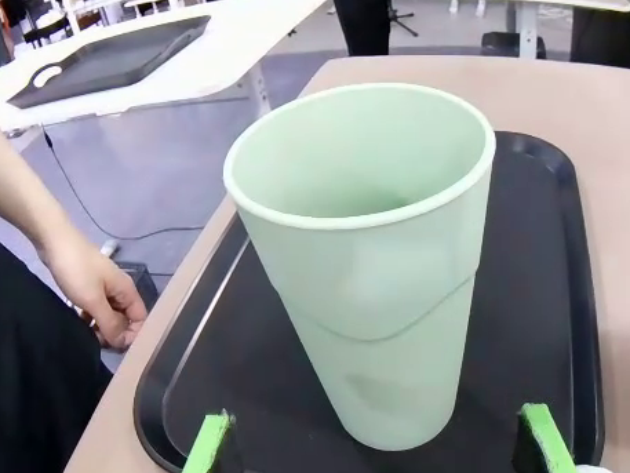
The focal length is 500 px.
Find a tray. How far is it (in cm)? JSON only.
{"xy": [232, 355], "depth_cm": 30.4}
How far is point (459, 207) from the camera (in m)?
0.14
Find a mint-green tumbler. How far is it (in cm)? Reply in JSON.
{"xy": [357, 185], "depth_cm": 20.2}
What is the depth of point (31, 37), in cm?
314.1
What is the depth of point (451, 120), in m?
0.17
